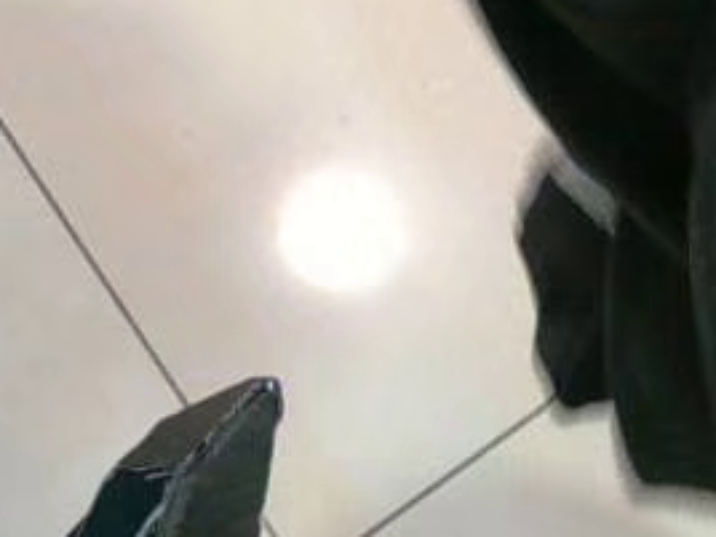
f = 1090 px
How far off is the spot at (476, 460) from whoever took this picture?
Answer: The depth is 69.0 centimeters.
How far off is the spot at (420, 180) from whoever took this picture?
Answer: The depth is 73.5 centimeters.
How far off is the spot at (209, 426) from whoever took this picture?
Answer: The depth is 10.1 centimeters.
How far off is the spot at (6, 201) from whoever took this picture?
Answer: The depth is 72.3 centimeters.
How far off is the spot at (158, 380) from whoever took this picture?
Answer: The depth is 69.5 centimeters.
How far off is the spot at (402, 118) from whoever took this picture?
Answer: The depth is 74.5 centimeters.
